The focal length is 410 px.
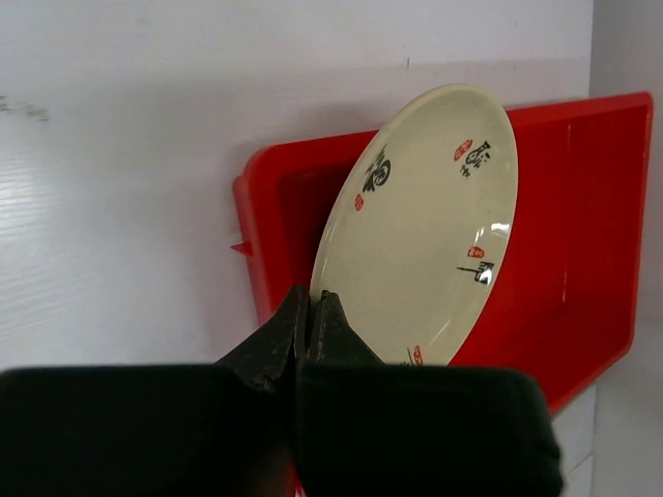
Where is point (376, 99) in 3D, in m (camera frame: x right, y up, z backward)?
(0.034, 0.115, -0.308)

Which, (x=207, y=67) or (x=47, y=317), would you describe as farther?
(x=207, y=67)

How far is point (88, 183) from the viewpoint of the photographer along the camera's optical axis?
0.711 ft

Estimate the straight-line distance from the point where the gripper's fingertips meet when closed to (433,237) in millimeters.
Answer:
73

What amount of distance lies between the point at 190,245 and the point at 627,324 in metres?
0.48

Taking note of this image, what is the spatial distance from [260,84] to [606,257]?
0.43 meters

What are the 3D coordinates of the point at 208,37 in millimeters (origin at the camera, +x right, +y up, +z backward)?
(-72, 126, -236)

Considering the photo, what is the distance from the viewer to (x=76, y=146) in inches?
8.29

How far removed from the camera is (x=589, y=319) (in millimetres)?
489

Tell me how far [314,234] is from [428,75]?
0.17 meters

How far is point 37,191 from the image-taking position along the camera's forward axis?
0.20m

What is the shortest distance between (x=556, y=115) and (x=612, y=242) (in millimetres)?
228

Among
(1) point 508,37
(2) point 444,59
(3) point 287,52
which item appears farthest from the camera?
(1) point 508,37

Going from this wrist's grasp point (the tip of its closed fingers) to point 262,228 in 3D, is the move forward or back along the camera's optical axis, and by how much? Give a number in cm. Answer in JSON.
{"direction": "forward", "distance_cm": 4.4}

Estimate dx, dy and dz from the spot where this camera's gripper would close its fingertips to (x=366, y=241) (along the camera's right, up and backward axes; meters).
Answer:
(0.020, 0.021, -0.014)

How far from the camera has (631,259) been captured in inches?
17.36

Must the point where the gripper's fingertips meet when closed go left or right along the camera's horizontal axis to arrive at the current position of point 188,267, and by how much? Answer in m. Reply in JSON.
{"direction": "left", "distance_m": 0.083}

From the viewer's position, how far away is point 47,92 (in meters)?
0.20

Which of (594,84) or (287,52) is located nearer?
(287,52)

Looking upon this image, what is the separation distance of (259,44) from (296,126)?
5.5 centimetres

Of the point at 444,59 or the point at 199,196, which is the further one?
the point at 444,59

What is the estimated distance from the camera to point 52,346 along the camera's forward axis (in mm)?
220

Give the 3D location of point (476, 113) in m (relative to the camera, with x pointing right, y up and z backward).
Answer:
(0.061, 0.059, -0.172)

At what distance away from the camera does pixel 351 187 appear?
0.468 feet

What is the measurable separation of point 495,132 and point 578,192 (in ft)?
1.16

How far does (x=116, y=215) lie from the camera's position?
0.23m

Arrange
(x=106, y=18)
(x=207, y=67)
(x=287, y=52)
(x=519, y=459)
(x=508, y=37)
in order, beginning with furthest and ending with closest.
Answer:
1. (x=508, y=37)
2. (x=287, y=52)
3. (x=207, y=67)
4. (x=106, y=18)
5. (x=519, y=459)
